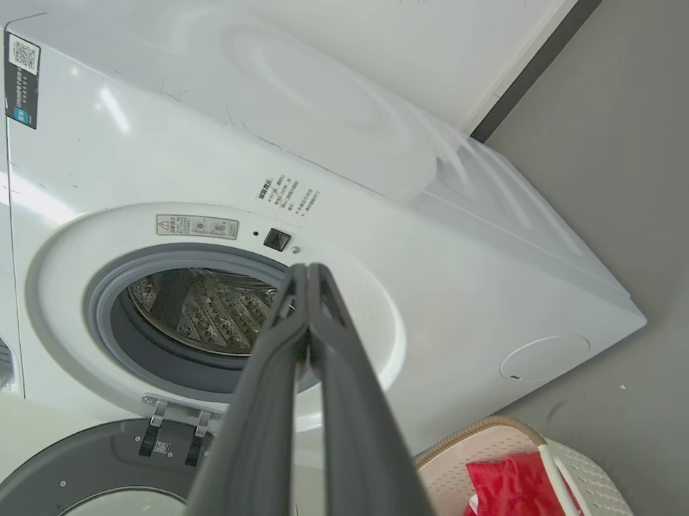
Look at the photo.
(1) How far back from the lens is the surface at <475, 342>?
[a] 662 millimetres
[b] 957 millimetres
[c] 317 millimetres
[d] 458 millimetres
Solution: [d]
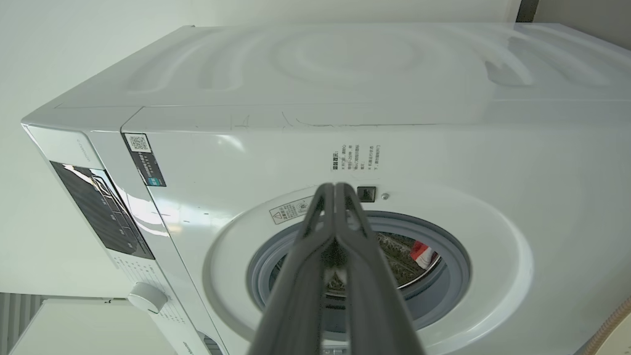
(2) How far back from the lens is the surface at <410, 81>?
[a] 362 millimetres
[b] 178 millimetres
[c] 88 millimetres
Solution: [a]
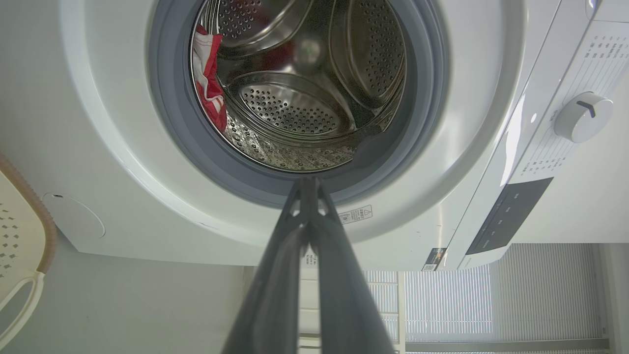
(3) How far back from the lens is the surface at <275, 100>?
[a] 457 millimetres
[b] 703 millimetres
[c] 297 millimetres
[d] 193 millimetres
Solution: [b]
